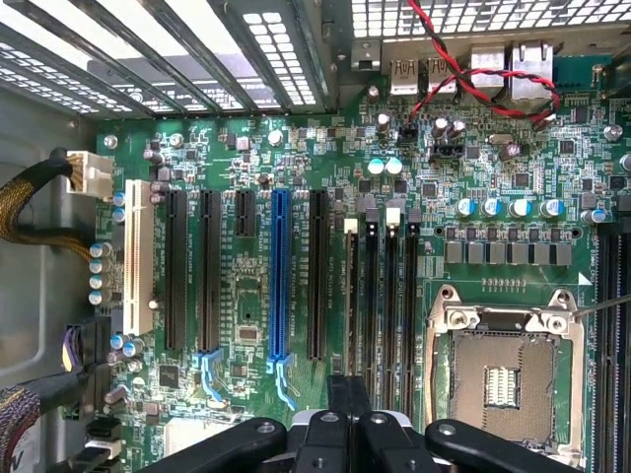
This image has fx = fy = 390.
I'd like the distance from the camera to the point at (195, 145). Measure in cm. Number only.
22.3
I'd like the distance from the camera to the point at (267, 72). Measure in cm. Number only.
16.2
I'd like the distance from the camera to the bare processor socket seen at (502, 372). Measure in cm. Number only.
19.8
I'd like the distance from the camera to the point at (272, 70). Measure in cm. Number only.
16.0
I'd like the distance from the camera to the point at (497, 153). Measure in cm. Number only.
19.9
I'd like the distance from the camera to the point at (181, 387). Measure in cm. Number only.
22.5
